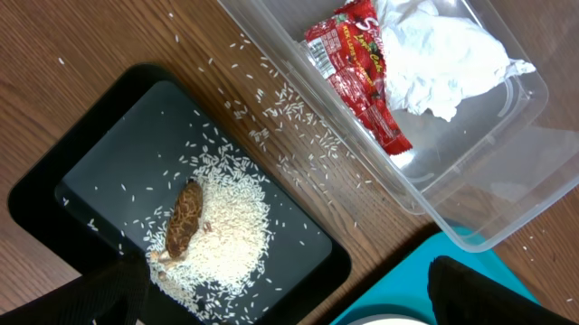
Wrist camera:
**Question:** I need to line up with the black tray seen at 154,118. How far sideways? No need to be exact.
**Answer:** left 13 cm

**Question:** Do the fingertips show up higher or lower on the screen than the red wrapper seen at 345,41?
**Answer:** lower

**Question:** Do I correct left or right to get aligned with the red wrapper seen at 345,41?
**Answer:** right

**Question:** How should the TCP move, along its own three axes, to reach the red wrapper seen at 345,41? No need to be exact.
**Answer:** right 5 cm, then up 6 cm, then forward 19 cm

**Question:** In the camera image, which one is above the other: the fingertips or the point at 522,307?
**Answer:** the fingertips

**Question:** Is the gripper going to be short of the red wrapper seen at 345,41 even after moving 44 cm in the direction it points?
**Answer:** no

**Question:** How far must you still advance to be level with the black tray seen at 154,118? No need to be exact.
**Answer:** around 20 cm

